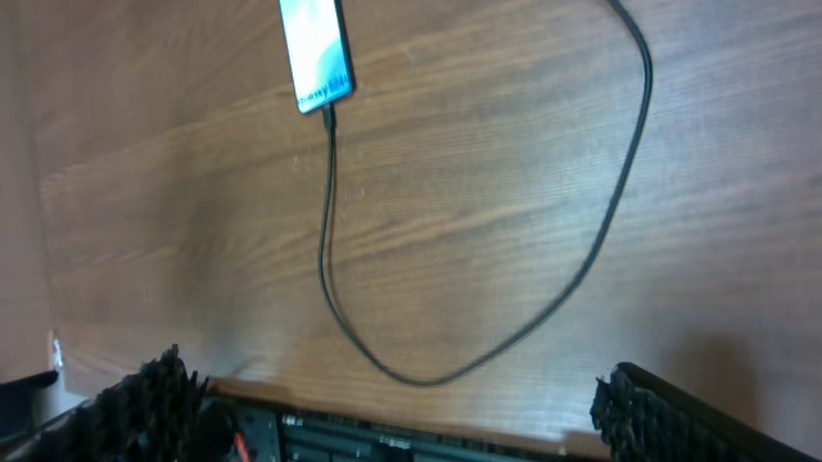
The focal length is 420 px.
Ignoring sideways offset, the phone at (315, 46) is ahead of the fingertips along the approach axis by 0.392 metres.
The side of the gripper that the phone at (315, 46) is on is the left.
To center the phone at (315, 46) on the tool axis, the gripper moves 0.097 metres left and 0.065 metres up.
